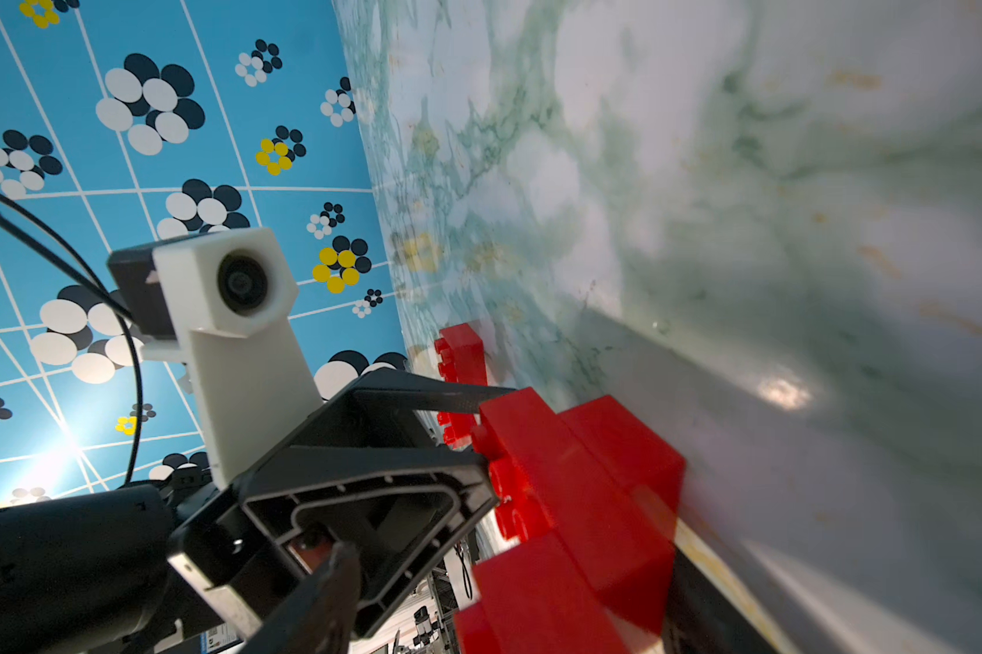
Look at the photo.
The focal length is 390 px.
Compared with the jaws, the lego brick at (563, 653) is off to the right.
